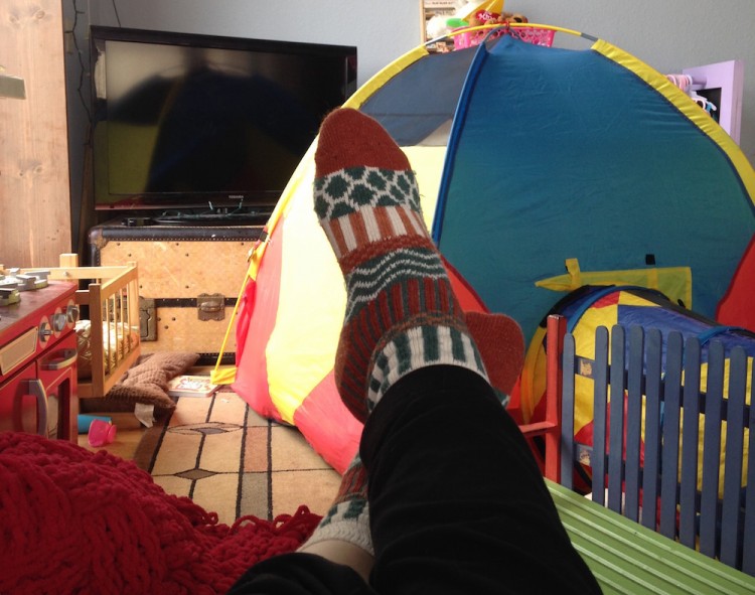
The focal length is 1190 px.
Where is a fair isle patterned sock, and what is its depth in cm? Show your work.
Pixel: (384, 263)
Edges: (347, 109), (405, 375)
Apparent size = √((405 - 347)² + (375 - 109)²) = 272 px
Actual size ≈ 27.1 cm
Depth = focal length · actual size / apparent size = 1190 · 27.1 / 272 = 118.6 cm
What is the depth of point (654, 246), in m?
1.62
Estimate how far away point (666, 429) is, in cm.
124.8
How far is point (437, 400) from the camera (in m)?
0.94
